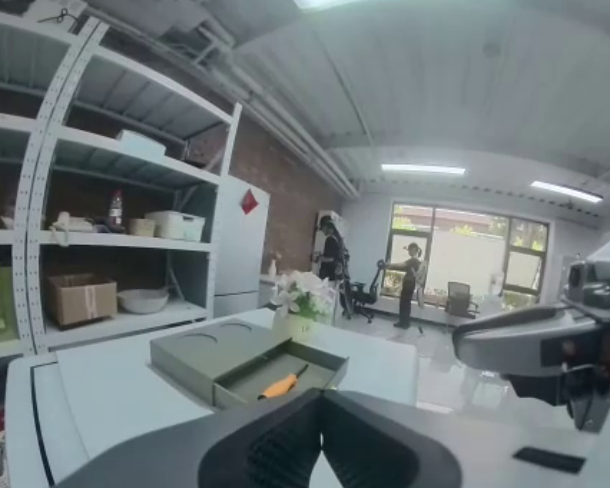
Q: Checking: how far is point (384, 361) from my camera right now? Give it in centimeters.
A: Maybe 47.0 centimeters.
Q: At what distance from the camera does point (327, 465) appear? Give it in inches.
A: The depth is 6.5 inches.
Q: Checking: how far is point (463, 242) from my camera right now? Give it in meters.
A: Around 3.965 meters.
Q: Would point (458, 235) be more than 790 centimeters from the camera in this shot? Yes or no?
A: No.
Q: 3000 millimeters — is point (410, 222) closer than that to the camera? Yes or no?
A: No.
